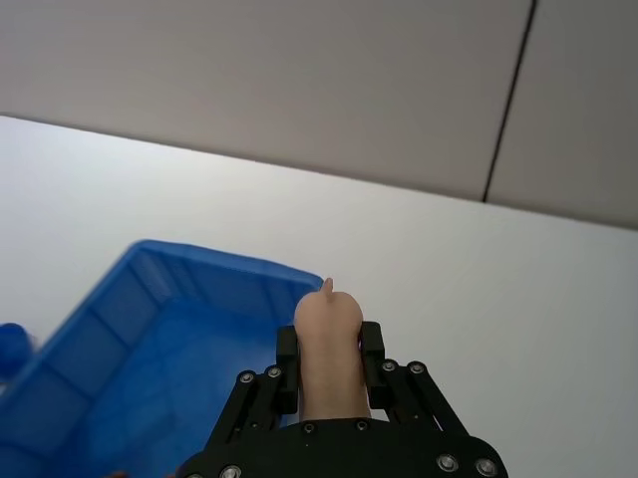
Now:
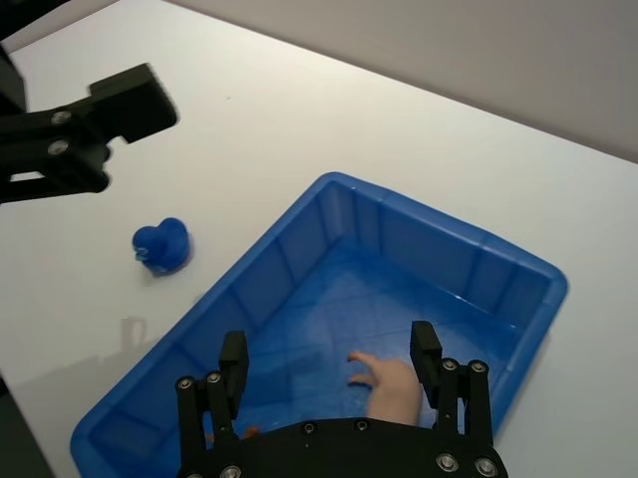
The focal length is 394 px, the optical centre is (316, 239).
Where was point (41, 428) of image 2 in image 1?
out of view
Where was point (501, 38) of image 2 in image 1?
[278, 109]
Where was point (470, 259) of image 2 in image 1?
[260, 286]
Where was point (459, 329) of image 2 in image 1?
hidden
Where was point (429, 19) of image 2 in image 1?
[222, 102]
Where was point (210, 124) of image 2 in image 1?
[40, 222]
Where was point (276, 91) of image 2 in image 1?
[105, 180]
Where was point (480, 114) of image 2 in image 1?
[282, 169]
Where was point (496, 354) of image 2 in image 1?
hidden
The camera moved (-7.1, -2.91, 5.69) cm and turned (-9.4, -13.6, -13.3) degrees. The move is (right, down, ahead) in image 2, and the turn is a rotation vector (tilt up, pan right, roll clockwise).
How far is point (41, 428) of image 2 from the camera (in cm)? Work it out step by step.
Same point in image 1: out of view, so can't triangulate
Estimated depth ≈ 28.6 cm
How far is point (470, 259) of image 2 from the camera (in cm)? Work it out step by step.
Same point in image 1: (260, 286)
Lens distortion: small
Without the rotation = (260, 286) rotated by (9.4, 13.6, 13.3) degrees = (352, 218)
Shift in x = 352 − 470 = -118 px
Pixels from centre = 352 − 316 = 36 px
Depth = (focal length × move right − pixels from centre × move ahead) / shift = (394 × (-7.1) − 36 × 5.69) / (-118) = (-2797.4 − 204.84) / (-118) = -3002.24 / (-118) = 25.4 cm
